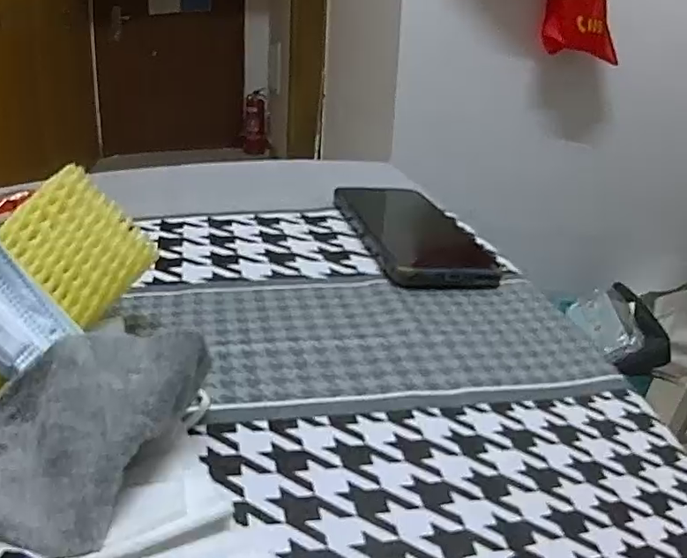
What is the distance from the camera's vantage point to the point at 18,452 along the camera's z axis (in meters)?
0.156

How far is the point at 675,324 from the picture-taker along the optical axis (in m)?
1.572

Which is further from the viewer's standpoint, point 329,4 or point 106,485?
point 329,4

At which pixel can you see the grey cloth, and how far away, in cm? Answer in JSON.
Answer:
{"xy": [79, 444], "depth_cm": 15.2}

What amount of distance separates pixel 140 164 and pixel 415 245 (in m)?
3.443

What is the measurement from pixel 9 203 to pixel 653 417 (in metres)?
0.463

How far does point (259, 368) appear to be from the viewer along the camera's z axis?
0.787 ft

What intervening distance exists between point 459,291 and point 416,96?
1.097 meters

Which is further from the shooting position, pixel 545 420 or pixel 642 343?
pixel 642 343

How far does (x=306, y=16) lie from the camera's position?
2.541m

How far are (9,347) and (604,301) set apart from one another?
1.671 m

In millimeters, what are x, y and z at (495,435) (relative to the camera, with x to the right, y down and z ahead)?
(65, 63, 214)

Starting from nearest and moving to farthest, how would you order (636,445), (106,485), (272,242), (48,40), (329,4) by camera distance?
1. (106,485)
2. (636,445)
3. (272,242)
4. (329,4)
5. (48,40)

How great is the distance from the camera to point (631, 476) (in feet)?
0.653

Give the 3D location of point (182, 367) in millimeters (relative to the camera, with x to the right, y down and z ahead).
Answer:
(-55, 29, 176)

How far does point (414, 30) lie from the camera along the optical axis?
1.237 m

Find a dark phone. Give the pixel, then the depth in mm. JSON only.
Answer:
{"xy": [416, 238], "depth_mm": 370}

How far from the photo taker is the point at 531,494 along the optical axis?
0.185 metres

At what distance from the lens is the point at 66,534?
137 mm
